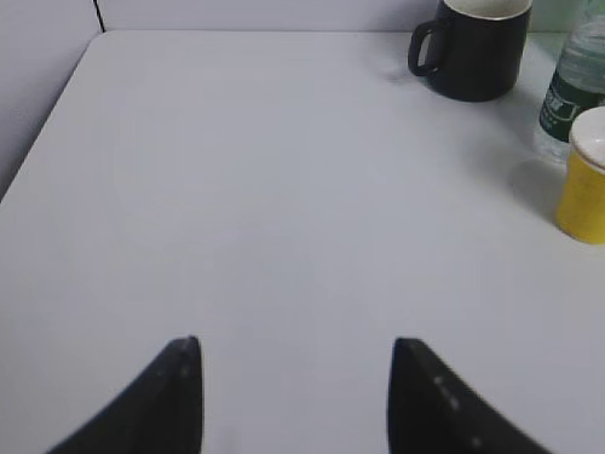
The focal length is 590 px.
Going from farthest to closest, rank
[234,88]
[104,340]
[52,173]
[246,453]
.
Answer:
1. [234,88]
2. [52,173]
3. [104,340]
4. [246,453]

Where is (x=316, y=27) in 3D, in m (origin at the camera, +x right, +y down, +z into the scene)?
(0.016, -0.228, 0.680)

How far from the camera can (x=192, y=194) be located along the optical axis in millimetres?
500

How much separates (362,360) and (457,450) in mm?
310

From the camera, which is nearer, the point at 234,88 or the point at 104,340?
the point at 104,340

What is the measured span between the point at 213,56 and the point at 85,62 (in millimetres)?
139

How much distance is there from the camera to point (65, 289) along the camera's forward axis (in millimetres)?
431

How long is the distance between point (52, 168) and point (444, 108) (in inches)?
14.51

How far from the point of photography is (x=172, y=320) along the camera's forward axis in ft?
1.356

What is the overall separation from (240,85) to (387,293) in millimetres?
294

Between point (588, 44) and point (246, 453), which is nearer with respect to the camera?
point (246, 453)

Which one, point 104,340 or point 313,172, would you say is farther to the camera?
point 313,172

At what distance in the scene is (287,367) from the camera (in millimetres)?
388

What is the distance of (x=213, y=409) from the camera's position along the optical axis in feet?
1.202

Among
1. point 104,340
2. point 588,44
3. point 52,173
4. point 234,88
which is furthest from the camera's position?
point 234,88

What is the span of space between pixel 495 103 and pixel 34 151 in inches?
17.19

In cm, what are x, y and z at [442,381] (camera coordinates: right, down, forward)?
(2.3, 2.5, 9.8)

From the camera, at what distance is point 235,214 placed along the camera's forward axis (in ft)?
1.586

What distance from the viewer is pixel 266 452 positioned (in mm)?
350

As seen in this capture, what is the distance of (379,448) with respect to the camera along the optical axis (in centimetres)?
35.2

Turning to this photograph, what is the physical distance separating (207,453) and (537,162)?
0.365 m

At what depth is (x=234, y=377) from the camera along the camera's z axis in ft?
1.256

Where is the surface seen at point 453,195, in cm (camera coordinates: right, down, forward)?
(12.4, -2.6, 49.8)
